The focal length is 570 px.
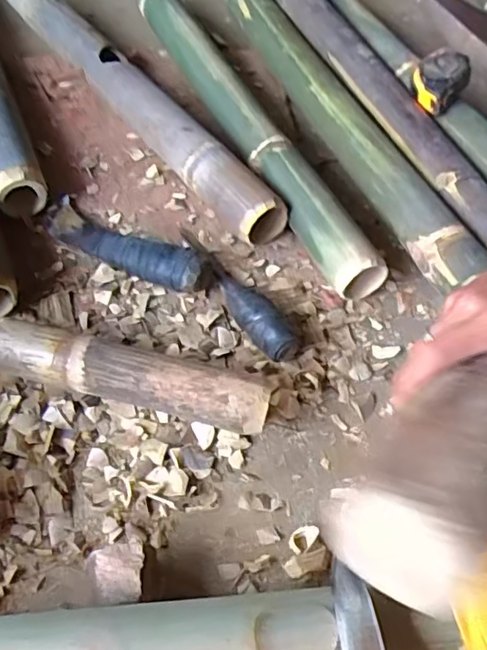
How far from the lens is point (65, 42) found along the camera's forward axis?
782mm

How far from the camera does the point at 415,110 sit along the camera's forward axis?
0.664 m

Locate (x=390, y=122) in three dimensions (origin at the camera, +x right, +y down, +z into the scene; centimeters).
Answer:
(16.8, -23.2, 66.4)

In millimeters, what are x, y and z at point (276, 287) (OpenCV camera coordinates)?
(33, -38, 586)

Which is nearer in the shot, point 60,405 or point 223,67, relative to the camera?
point 60,405

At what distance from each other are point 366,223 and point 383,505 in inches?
17.55

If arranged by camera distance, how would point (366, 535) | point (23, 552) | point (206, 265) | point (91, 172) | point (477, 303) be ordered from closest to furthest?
point (366, 535), point (477, 303), point (23, 552), point (206, 265), point (91, 172)

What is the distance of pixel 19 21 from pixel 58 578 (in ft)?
2.603

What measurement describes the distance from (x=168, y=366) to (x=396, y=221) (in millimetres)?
293

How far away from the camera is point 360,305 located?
0.585 metres

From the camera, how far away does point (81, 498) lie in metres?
0.462

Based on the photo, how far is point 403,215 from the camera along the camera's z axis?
1.964 feet

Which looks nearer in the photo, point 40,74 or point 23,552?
point 23,552

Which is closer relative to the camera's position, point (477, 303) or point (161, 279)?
point (477, 303)

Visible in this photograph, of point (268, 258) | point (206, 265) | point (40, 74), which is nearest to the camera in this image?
point (206, 265)

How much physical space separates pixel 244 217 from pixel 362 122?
200 mm

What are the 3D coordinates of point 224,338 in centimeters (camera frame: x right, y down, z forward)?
(-1.8, 1.3, 54.6)

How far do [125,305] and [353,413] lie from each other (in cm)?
24.1

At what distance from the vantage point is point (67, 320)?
21.84 inches

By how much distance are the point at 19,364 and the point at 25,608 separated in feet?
0.621

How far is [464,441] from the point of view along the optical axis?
0.942 ft

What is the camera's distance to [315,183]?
0.590m

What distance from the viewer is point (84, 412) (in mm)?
498
